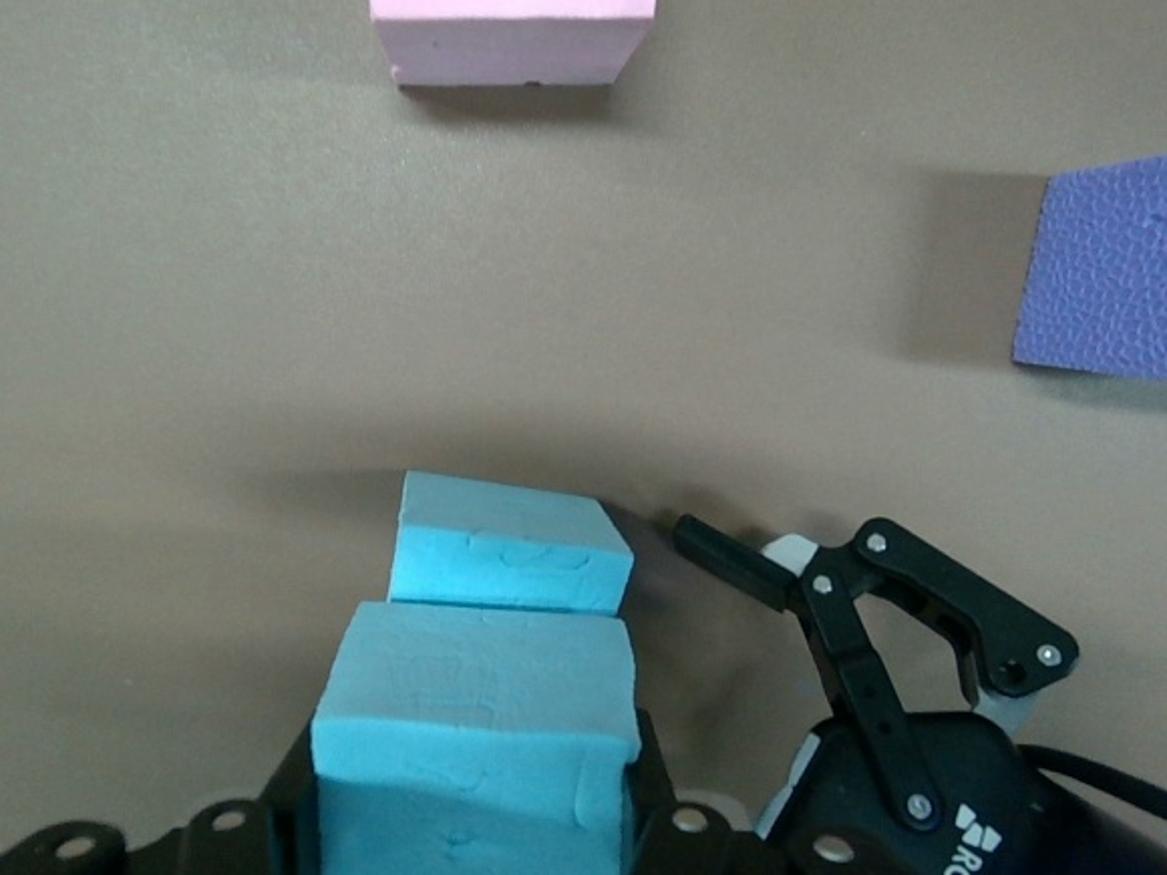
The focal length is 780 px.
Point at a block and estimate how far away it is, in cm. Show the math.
Position in the image: (453, 23)
Opposite edges: (375, 25), (650, 25)
Span in the image = 650 − 375 = 275 px
Real span ≈ 6.2 cm
Depth = focal length × real span ÷ span in the image = 780 × 6.2 ÷ 275 = 17.6 cm
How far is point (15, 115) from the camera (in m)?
0.216
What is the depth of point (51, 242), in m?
0.224
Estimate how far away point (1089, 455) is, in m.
0.269
